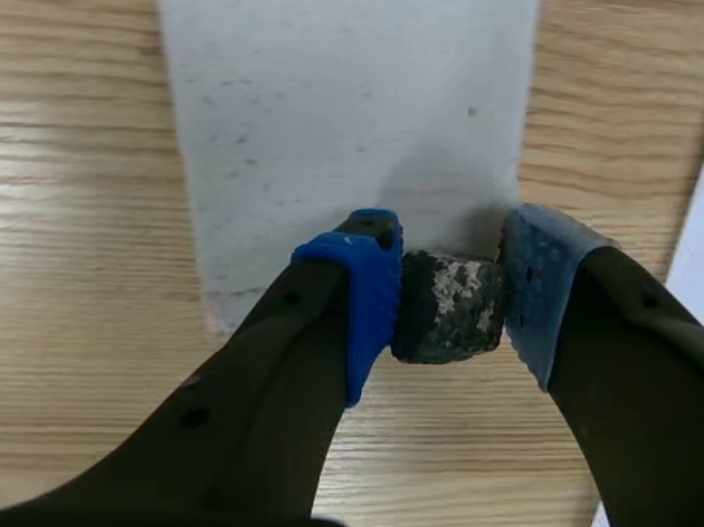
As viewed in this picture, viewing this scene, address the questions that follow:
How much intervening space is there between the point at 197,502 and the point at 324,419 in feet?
0.142

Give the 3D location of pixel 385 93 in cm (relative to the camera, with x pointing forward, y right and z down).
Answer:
(10.0, 0.6, -2.8)

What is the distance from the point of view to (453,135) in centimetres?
10.4

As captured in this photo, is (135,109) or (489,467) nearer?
(135,109)

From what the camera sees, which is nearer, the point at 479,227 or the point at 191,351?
the point at 479,227

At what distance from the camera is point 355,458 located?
6.47 inches

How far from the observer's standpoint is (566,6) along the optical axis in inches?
4.08

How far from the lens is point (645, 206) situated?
124mm

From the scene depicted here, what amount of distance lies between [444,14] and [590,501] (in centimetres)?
14.5

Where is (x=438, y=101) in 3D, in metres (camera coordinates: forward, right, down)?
(0.101, 0.014, -0.027)

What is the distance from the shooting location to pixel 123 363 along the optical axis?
0.487 feet

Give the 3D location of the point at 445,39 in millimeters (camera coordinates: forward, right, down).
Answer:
(95, 15, -36)

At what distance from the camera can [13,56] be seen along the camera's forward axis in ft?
0.365

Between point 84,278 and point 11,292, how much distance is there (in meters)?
0.017

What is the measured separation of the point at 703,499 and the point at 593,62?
0.075 metres

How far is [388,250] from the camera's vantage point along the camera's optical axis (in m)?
0.118

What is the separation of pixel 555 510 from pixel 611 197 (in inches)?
3.97

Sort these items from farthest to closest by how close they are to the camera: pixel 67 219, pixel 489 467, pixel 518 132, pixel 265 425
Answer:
pixel 489 467 > pixel 67 219 > pixel 518 132 > pixel 265 425

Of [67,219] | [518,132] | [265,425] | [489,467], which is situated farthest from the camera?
[489,467]

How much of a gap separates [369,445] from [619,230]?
84 mm

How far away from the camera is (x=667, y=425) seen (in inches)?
3.39

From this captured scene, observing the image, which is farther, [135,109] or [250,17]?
[135,109]

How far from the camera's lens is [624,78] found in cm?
11.0
